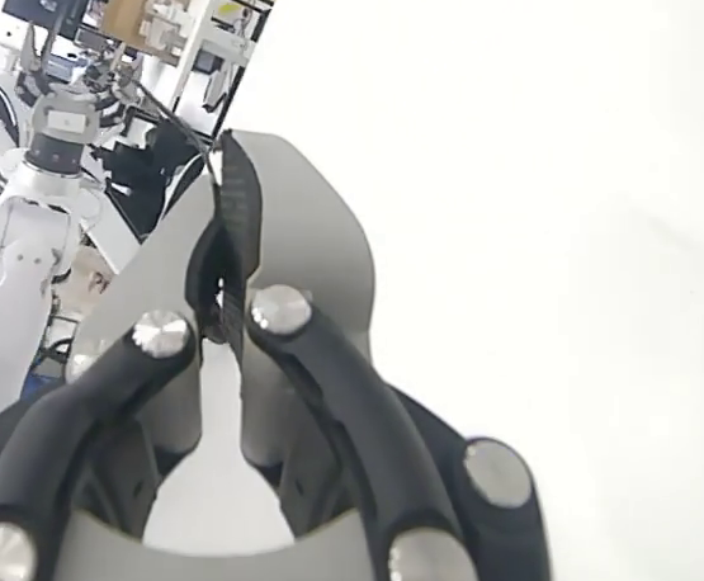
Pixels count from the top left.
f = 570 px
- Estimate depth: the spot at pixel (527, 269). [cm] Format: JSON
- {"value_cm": 28.2}
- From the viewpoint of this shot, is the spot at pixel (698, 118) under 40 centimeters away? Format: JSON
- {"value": true}
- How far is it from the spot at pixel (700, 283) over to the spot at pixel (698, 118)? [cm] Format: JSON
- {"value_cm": 6.3}
